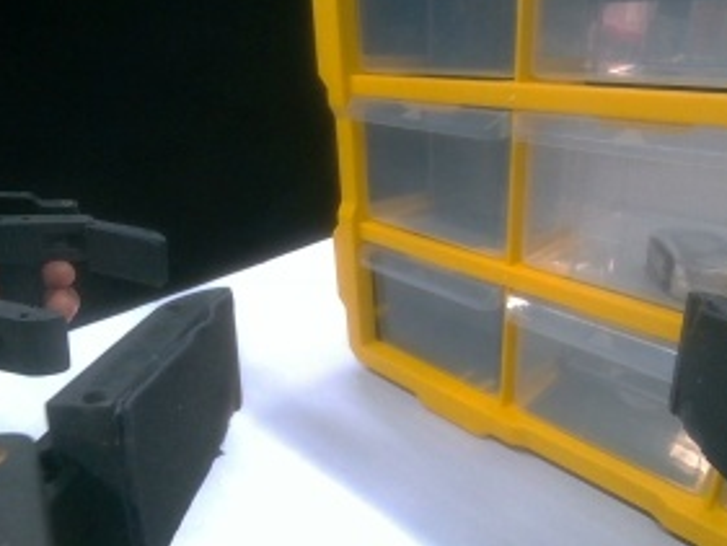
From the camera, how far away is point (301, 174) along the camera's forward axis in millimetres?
648

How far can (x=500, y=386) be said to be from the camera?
34.0cm

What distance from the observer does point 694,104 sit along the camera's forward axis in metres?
0.21

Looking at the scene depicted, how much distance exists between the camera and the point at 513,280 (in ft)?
0.99

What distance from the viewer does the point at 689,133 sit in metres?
0.21

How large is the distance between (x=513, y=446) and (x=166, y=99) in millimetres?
433

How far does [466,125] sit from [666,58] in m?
0.10

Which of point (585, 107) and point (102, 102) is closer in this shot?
point (585, 107)

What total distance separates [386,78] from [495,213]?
3.97 inches

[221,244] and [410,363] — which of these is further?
[221,244]

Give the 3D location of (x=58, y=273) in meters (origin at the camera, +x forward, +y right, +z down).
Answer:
(0.277, -0.144, 0.000)

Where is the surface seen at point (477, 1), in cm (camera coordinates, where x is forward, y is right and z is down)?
(27.4, 5.6, -13.4)

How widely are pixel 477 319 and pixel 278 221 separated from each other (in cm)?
35.7

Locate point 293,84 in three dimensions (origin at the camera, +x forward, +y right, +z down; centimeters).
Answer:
(61.4, -7.4, -20.3)

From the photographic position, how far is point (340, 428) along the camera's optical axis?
371mm

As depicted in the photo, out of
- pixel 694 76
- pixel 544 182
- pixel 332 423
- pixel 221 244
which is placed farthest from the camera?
pixel 221 244

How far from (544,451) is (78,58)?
0.48 m

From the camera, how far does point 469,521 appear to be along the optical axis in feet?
0.96

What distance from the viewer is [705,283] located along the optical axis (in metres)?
0.23

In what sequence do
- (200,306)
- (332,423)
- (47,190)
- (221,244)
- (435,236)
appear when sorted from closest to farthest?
(200,306), (435,236), (332,423), (47,190), (221,244)

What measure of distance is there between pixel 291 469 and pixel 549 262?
0.19 meters

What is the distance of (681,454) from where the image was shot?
266mm
